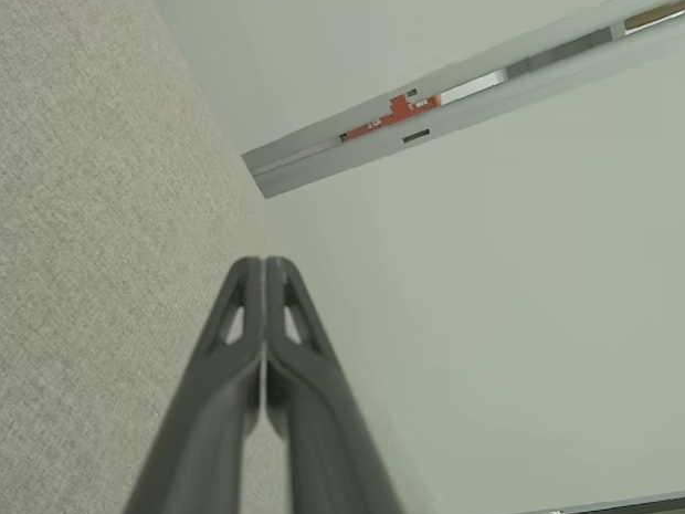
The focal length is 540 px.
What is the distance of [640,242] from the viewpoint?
0.84m

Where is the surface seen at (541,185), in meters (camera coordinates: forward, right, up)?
(0.785, 0.268, 0.099)

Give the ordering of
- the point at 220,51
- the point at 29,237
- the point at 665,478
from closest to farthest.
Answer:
the point at 29,237 → the point at 220,51 → the point at 665,478

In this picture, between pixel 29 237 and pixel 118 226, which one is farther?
pixel 118 226

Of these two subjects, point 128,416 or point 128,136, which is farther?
point 128,136

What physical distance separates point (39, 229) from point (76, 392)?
0.212 ft

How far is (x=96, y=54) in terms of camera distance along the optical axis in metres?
0.27

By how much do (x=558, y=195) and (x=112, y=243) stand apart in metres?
0.69

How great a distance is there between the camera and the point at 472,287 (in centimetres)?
88.3

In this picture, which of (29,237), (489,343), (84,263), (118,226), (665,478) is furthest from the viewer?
(665,478)

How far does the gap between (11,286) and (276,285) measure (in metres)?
0.13

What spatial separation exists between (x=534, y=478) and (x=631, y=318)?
42.4cm

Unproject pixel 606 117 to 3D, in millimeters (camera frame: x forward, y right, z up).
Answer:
(735, 330, 177)

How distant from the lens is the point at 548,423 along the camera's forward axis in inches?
41.81

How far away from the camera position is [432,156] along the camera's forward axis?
0.76 metres

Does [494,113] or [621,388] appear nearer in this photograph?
[494,113]

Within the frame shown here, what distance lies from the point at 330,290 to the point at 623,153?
44.4 centimetres

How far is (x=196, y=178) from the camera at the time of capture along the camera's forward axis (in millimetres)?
332

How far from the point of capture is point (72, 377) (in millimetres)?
189

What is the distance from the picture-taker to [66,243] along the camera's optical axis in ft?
0.67

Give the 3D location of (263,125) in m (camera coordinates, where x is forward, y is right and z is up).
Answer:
(0.740, -0.108, 0.185)

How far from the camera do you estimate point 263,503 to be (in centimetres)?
28.9

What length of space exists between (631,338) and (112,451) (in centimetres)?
92.2
